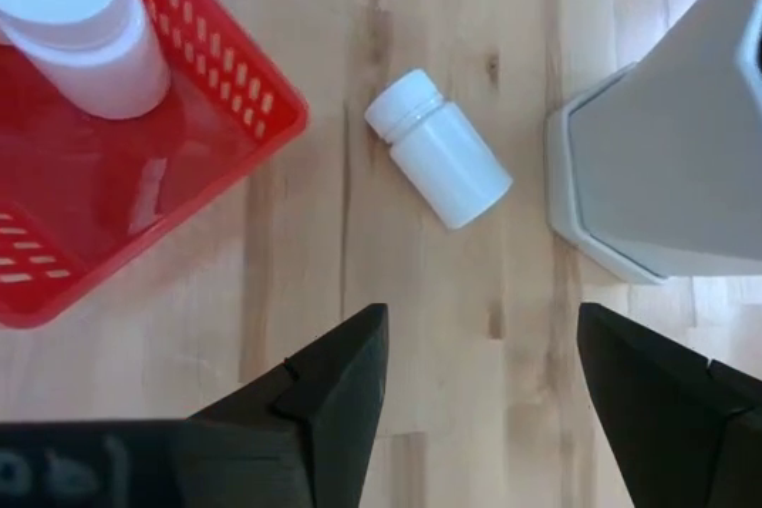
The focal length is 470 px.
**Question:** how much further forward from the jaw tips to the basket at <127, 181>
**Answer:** 3.7 in

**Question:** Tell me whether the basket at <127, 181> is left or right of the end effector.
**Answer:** Left

